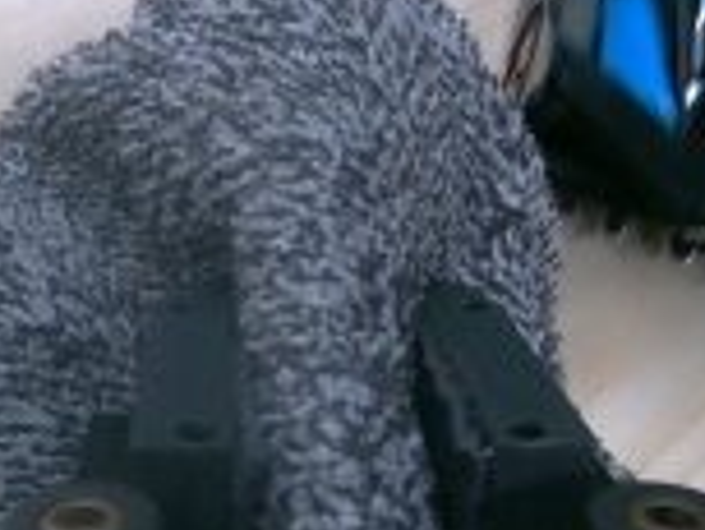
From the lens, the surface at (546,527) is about 71 millimetres away.
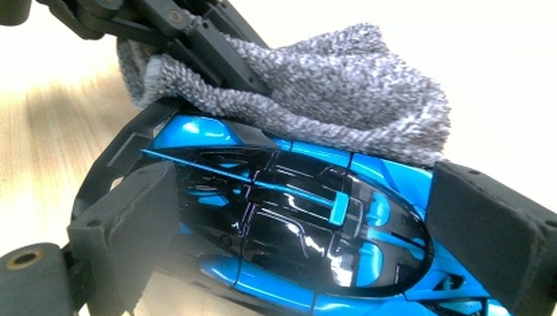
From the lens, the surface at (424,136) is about 110 millimetres away.
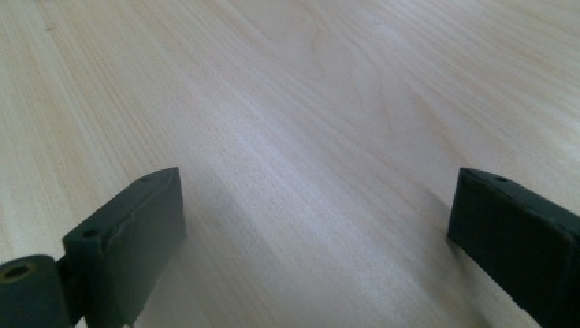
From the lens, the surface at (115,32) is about 144 millimetres away.
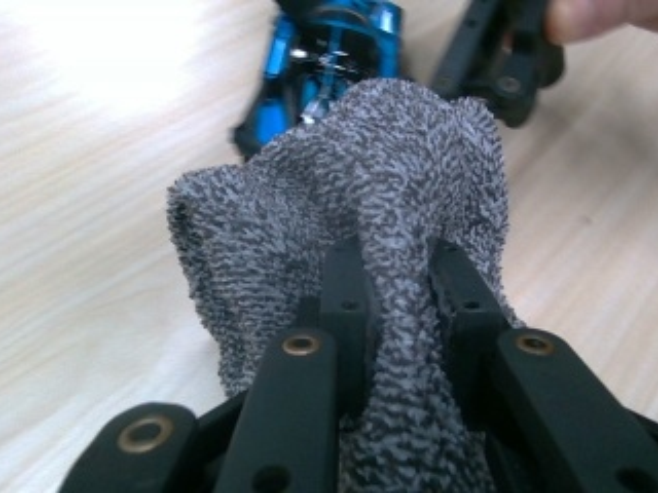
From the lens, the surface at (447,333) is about 70 millimetres away.
